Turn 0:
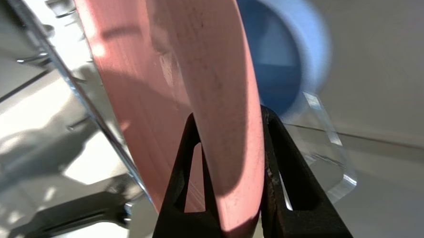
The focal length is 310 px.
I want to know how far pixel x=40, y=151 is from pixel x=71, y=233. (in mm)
300 mm.

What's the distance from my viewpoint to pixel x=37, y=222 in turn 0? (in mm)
778 mm.

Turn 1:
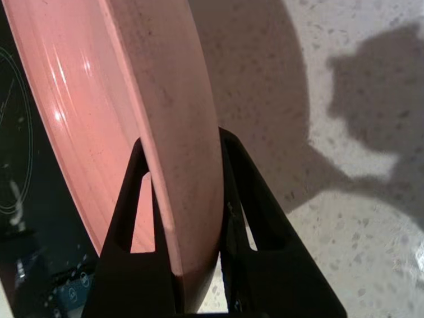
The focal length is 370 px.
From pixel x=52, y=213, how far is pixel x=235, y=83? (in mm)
242 mm.

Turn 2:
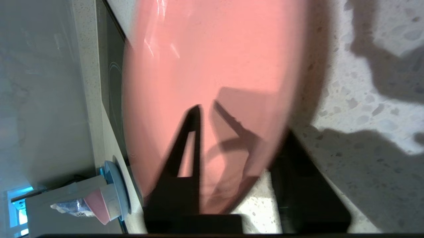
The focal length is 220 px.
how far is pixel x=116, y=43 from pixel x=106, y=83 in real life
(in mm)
192 mm.

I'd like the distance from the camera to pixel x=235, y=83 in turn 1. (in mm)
212 mm.

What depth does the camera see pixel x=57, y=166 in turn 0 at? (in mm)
778 mm.

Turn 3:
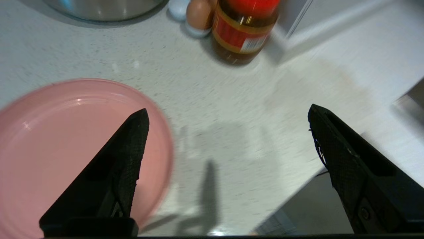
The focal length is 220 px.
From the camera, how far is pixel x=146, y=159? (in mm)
254 mm.

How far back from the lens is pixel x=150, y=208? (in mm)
231 mm.

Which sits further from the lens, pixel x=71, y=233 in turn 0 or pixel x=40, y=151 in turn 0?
Pixel x=40, y=151 in turn 0.

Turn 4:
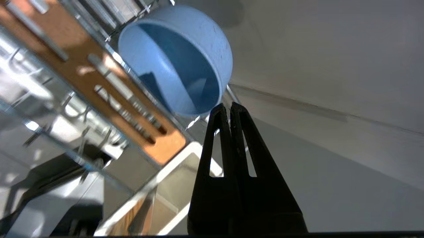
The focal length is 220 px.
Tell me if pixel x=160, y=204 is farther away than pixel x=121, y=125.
Yes.

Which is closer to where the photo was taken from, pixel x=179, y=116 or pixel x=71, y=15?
Pixel x=71, y=15.

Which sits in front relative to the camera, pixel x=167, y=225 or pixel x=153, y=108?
Pixel x=153, y=108.

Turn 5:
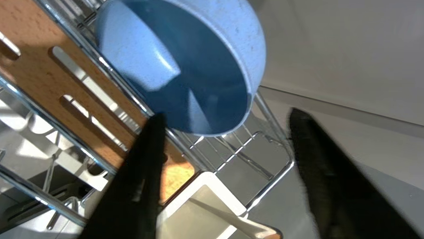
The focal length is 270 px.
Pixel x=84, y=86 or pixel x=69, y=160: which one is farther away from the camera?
Pixel x=69, y=160.

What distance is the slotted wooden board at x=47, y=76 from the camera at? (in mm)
163 mm.

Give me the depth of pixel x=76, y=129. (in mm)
178 mm.

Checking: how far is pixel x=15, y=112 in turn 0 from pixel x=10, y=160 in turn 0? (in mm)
125 mm.

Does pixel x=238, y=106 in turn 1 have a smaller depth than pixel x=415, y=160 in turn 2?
No.

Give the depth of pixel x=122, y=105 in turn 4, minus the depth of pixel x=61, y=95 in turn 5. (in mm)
50 mm.

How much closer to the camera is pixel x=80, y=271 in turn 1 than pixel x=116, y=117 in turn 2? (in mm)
226 mm.

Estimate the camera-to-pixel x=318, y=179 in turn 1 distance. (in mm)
191 mm.

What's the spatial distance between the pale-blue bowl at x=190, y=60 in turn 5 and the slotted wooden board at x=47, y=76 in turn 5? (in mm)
107 mm.

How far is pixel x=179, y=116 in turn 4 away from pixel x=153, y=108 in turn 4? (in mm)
37 mm.

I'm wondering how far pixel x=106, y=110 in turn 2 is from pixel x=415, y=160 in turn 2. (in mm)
700 mm.

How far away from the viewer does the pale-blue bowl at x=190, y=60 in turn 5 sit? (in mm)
225 mm.

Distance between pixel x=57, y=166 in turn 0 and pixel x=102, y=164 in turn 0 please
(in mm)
109 mm.

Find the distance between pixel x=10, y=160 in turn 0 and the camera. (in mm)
756 mm.

